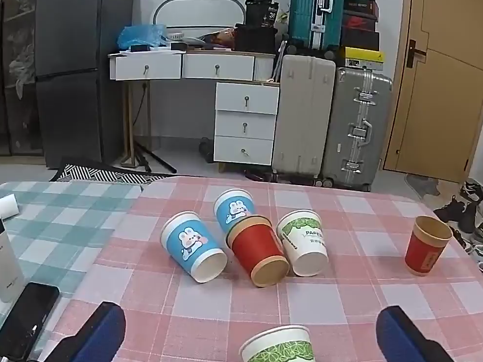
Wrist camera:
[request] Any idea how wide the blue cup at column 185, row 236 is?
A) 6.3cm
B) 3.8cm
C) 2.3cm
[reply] A)
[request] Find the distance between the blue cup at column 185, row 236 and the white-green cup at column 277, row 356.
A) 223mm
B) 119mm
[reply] A)
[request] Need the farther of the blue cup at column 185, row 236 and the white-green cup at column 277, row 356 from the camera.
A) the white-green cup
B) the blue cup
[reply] B)
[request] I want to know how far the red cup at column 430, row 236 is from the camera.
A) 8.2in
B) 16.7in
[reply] B)
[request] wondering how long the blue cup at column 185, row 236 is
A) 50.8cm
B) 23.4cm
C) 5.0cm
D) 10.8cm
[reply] D)
